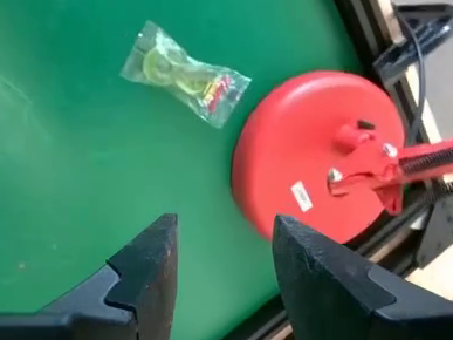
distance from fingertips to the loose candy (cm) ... 17
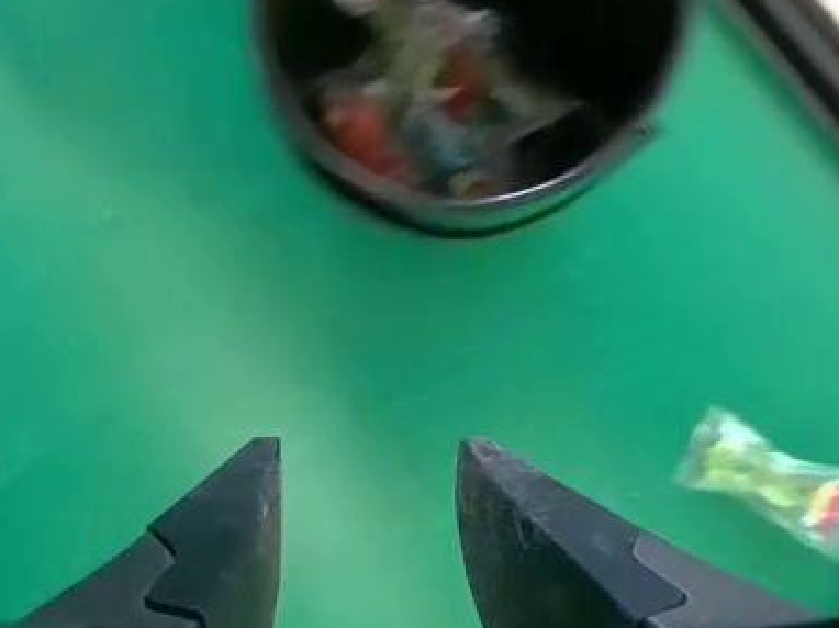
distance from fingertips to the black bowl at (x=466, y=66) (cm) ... 27
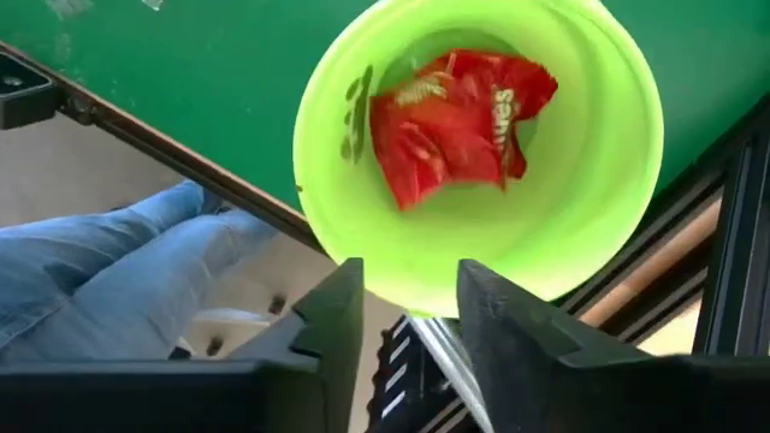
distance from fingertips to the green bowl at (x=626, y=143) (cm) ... 11
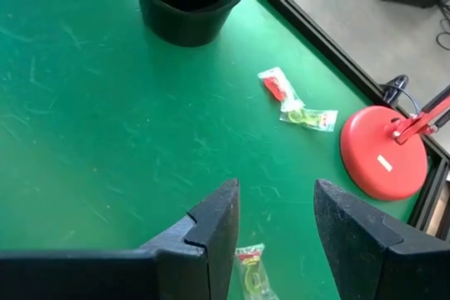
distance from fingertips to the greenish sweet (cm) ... 22
